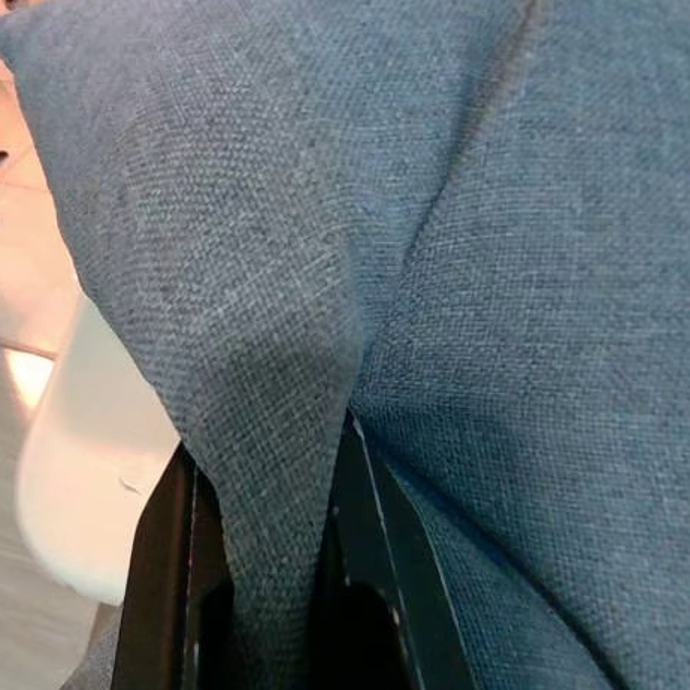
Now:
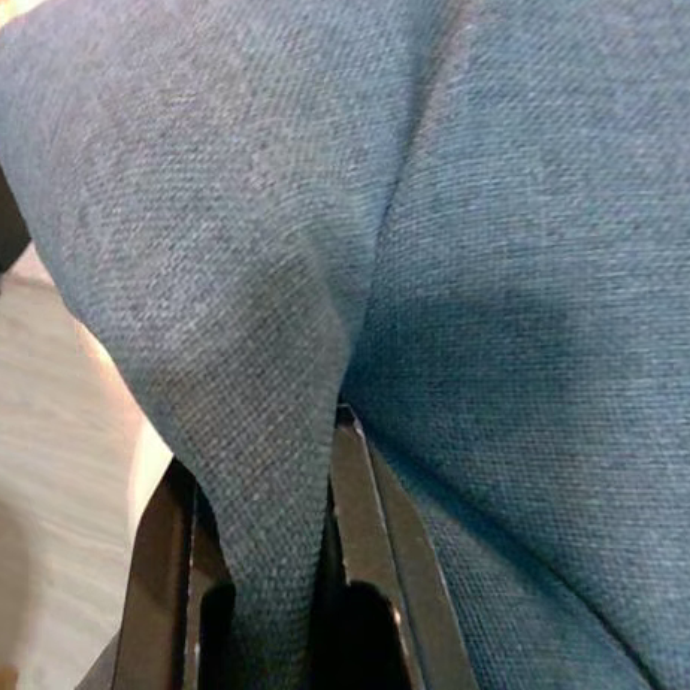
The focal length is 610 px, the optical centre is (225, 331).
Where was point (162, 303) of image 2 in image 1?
moved
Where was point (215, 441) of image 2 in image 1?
moved
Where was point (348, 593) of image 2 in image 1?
on the gripper
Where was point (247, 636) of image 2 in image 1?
on the gripper
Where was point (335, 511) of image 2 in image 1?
on the gripper
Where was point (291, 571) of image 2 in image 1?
moved
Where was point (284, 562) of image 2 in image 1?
moved
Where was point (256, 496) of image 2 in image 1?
moved
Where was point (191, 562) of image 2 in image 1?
on the gripper
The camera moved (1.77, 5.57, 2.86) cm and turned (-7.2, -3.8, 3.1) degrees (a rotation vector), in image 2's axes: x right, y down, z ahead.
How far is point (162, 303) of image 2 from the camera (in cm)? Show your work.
Same point in image 1: it moved, so can't triangulate
Depth ≈ 7.2 cm
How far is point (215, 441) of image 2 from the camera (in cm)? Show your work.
Same point in image 1: it moved, so can't triangulate
Depth ≈ 6.9 cm
